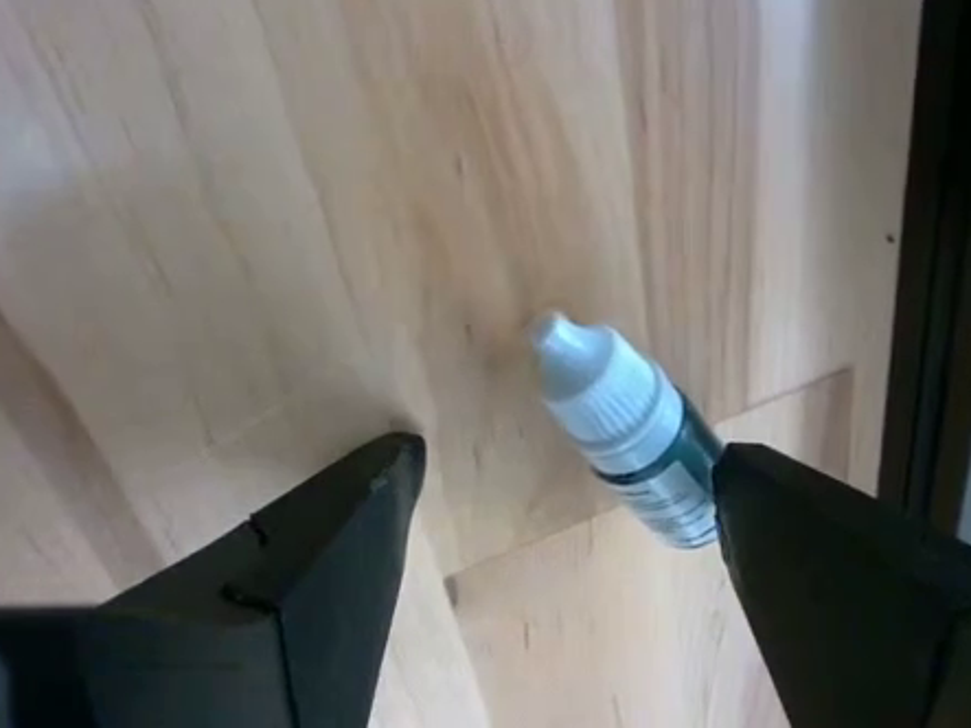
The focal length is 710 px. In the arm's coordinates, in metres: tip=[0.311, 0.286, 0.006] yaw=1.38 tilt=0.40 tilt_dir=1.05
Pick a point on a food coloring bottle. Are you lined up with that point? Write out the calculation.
Food coloring bottle: at (636, 437)
Spot straight below the gripper: (562, 460)
Offset right in the image ≈ 0.004 m
Offset up in the image ≈ 0.012 m
Image right, in the arm's axes = (cos(yaw), sin(yaw)) = (cos(1.38), sin(1.38)) = (0.190, 0.982)
Image up, in the arm's axes = (-sin(yaw), cos(yaw)) = (-0.982, 0.190)
Move = offset right × image right + offset up × image up = 0.004 × (0.190, 0.982) + 0.012 × (-0.982, 0.190) = (-0.011, 0.006) m
Target = tip + move = (0.311, 0.286) + (-0.011, 0.006) = (0.300, 0.292) m
Length of the move = √((-0.011)² + 0.006²) = 0.013 m
Lined up (within 0.02 m)? 0.013 < 0.02, so yes
